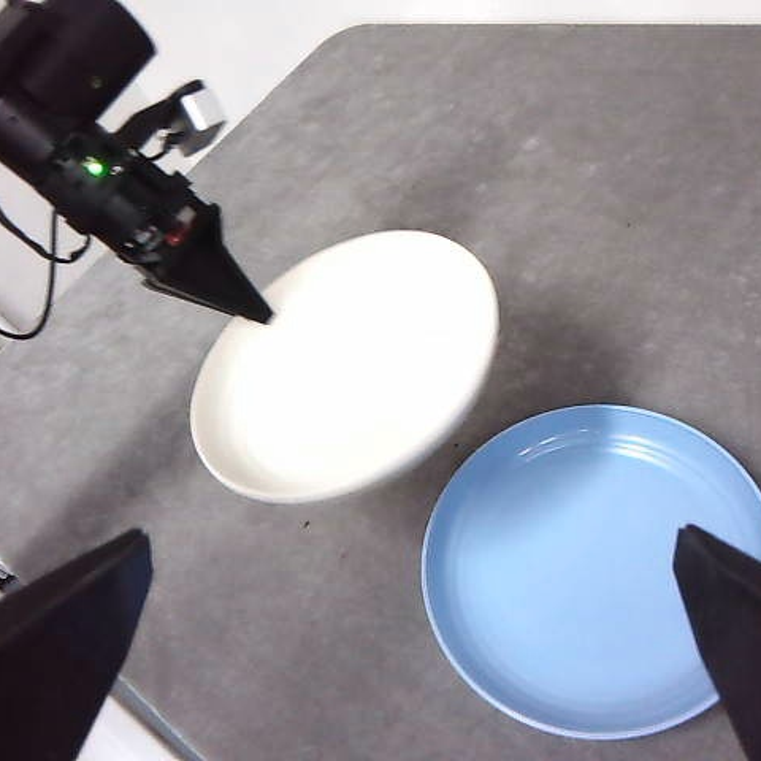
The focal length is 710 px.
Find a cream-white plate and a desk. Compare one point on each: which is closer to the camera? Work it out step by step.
Cream-white plate: at (354, 365), depth ≈ 44.1 cm
Desk: at (653, 191), depth ≈ 59.5 cm
Depths: 44.1 < 59.5
Closer to the camera: cream-white plate
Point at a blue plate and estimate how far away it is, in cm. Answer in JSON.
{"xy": [601, 568], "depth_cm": 41.7}
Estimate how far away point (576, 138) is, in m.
0.671
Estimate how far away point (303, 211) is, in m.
0.750
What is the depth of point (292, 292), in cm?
47.4
